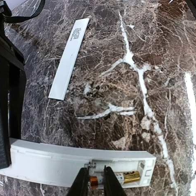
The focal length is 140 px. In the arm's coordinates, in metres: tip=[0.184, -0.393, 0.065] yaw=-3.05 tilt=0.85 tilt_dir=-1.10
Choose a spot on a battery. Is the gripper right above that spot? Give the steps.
Battery: at (126, 176)
Going straight down, the gripper lands at: (98, 171)
Offset right in the image ≈ 0.018 m
Offset up in the image ≈ -0.007 m
Image right, in the arm's axes = (cos(yaw), sin(yaw)) = (cos(-3.05), sin(-3.05)) = (-0.996, -0.091)
Image up, in the arm's axes = (-sin(yaw), cos(yaw)) = (0.091, -0.996)
Move = offset right × image right + offset up × image up = 0.018 × (-0.996, -0.091) + (-0.007) × (0.091, -0.996) = (-0.019, 0.005) m
New position = tip + move = (0.184, -0.393) + (-0.019, 0.005) = (0.165, -0.388) m
Distance to move = √((-0.019)² + 0.005²) = 0.01965 m
Lined up (within 0.02 m)? 0.01965 < 0.02, so yes
